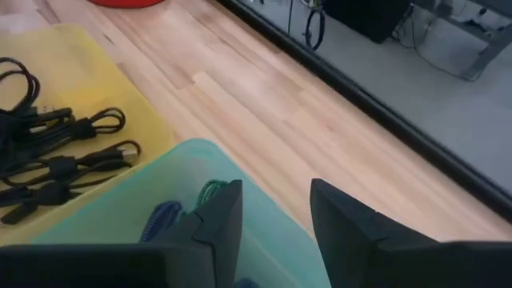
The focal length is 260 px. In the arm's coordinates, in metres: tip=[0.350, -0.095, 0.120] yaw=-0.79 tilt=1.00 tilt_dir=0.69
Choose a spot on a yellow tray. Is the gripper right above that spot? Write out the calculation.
Yellow tray: at (86, 85)
Spot straight below the gripper: (242, 262)
Error right in the picture ~ -0.187 m
Error up in the picture ~ 0.178 m
Picture right, in the arm's axes = (cos(yaw), sin(yaw)) = (cos(-0.79), sin(-0.79)) = (0.704, -0.710)
Picture up, in the arm's axes = (-sin(yaw), cos(yaw)) = (0.710, 0.704)
Move = error right * picture right + error up * picture up = -0.187 * (0.704, -0.710) + 0.178 * (0.710, 0.704) = (-0.005, 0.258) m
New position = tip + move = (0.350, -0.095) + (-0.005, 0.258) = (0.345, 0.163) m
Distance to move = sqrt((-0.005)**2 + 0.258**2) = 0.258 m
Lined up (within 0.02 m)? 0.258 >= 0.02, so no
